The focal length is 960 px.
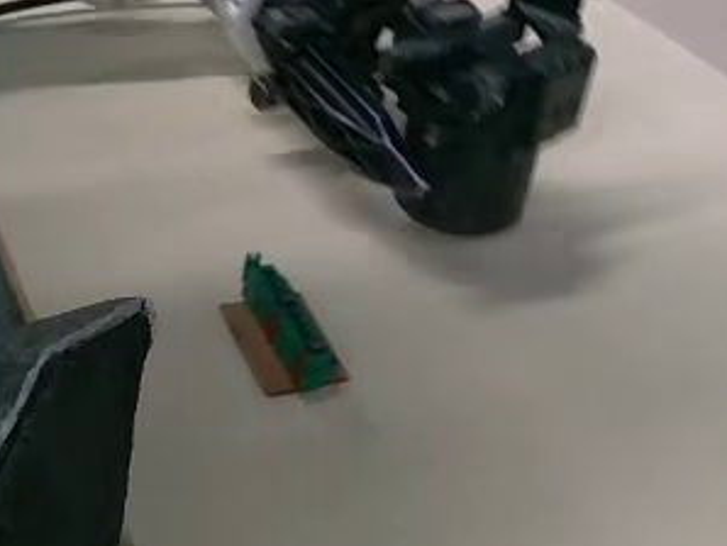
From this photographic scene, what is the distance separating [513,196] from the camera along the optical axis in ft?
1.048

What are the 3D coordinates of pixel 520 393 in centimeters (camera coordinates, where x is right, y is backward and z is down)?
(4.7, -28.2, 3.6)

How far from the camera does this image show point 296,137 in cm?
37.8

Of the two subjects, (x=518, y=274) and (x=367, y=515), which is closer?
(x=367, y=515)

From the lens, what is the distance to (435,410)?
0.891 ft

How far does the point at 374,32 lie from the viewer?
34.4 cm

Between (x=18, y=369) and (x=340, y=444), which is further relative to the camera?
(x=340, y=444)

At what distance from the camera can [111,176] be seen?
339 mm

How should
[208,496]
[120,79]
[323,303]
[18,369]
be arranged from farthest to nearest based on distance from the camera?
[120,79] > [323,303] > [208,496] > [18,369]

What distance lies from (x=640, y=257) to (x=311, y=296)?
0.417 ft

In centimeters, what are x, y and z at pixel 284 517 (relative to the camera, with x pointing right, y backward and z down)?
(-1.8, -23.5, 5.9)

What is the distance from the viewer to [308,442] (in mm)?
256

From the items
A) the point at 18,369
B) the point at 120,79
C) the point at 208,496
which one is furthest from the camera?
the point at 120,79

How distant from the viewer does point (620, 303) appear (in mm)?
325

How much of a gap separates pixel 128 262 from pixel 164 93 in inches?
4.33

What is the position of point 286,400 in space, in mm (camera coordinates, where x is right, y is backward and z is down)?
(-20, -267, 35)

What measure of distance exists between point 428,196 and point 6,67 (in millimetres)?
188

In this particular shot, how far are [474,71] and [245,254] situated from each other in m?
0.094

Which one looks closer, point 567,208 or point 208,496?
point 208,496

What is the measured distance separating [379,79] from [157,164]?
0.088 metres

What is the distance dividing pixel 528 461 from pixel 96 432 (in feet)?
0.626

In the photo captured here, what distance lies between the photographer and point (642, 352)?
306 mm

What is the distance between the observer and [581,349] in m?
0.303
